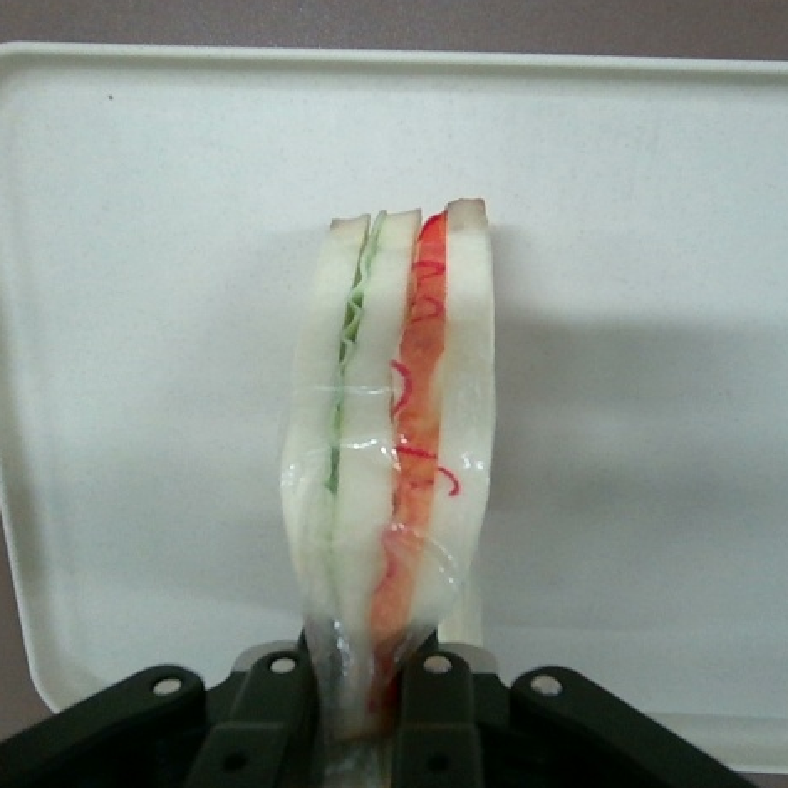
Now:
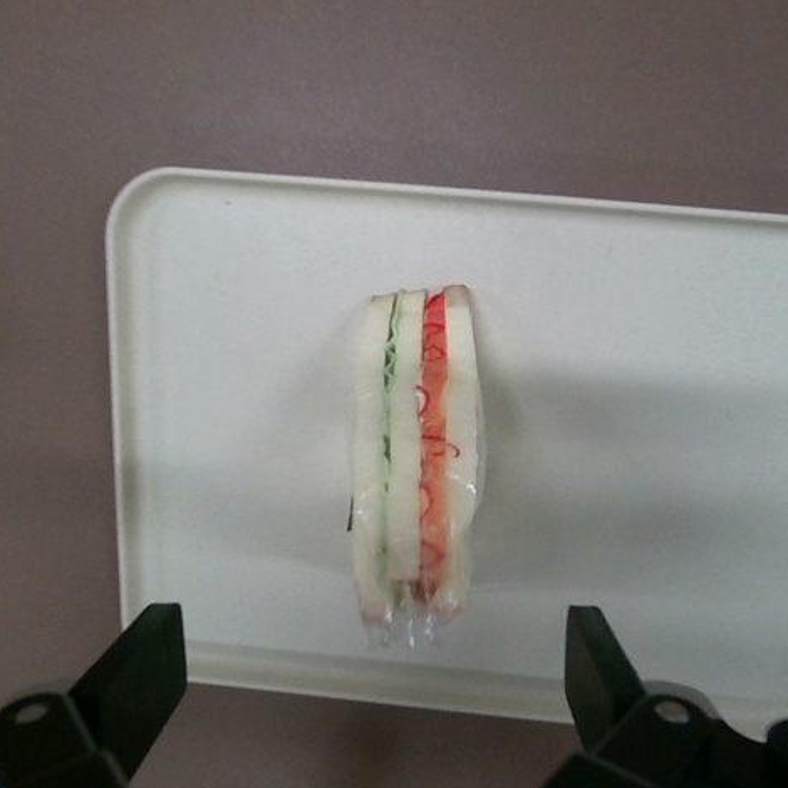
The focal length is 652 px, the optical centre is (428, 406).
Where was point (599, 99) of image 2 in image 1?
out of view
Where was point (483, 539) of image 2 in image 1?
[493, 541]
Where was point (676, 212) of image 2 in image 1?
[751, 72]
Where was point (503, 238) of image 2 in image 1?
[504, 127]
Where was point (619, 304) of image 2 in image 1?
[669, 214]
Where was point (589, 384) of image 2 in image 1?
[629, 329]
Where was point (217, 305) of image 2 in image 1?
[109, 246]
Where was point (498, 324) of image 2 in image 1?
[502, 251]
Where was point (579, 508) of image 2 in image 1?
[618, 496]
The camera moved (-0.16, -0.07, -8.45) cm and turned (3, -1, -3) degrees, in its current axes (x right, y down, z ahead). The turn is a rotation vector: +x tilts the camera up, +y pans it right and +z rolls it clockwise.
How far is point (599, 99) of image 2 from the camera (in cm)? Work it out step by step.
In image 1: out of view, so can't triangulate
Depth by eye ≈ 28.2 cm
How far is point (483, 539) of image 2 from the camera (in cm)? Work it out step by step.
In image 1: (493, 541)
Lens distortion: small
With the camera's turn undone = (493, 541) rotated by (-3, 1, 3) degrees = (497, 581)
Shift in y = 581 - 539 = 42 px
Pixels from centre = 581 - 406 = 175 px
Depth = (focal length * move down - pixels from centre * move ahead) / shift = (652 * (-0.07) - 175 * (-8.45)) / 42 = (-45.64 - (-1478.75)) / 42 = 1433.11 / 42 = 34.1 cm
